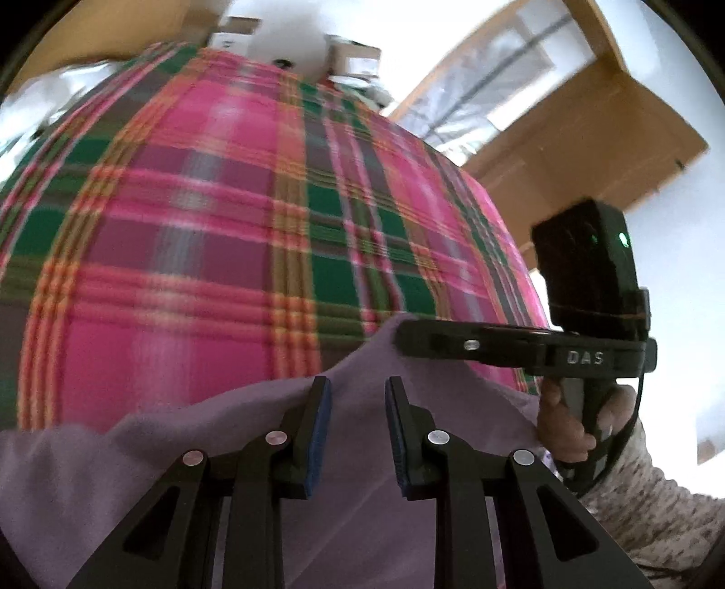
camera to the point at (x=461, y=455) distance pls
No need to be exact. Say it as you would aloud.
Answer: seven centimetres
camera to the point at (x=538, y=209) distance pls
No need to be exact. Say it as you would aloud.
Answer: one hundred twenty-seven centimetres
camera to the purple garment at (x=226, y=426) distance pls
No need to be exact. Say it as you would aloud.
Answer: ten centimetres
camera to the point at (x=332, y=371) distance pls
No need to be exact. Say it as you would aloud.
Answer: thirteen centimetres
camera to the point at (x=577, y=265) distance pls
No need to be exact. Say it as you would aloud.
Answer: thirteen centimetres
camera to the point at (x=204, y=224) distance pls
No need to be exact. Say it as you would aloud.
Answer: fifteen centimetres
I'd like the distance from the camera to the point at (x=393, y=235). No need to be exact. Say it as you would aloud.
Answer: twenty-six centimetres
